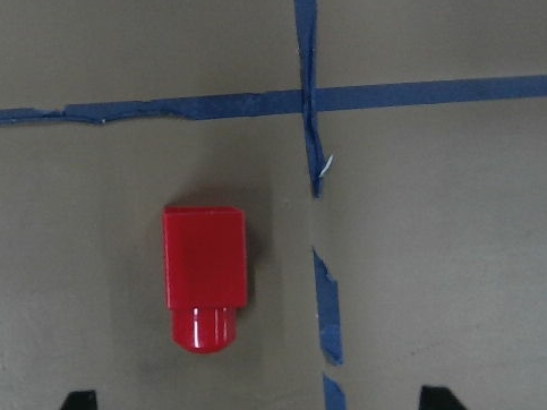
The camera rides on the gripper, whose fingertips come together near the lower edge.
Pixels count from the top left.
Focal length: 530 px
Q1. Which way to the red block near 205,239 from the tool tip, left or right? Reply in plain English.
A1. To bring the tool in line with the red block near 205,239, nudge it left.

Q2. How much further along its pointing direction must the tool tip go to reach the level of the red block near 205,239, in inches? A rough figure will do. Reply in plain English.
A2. The remaining forward travel before the fingers are even with the red block near 205,239 is 2 inches.

